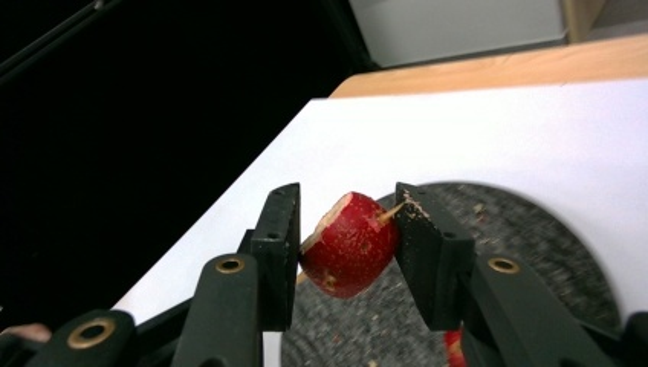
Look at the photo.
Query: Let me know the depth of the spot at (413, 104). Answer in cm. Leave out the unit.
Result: 42.0
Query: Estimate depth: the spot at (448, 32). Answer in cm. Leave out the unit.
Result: 139.2
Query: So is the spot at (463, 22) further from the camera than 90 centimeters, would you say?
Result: yes
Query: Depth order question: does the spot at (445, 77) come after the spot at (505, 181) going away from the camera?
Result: yes
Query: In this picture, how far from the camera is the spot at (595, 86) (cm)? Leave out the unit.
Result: 28.0
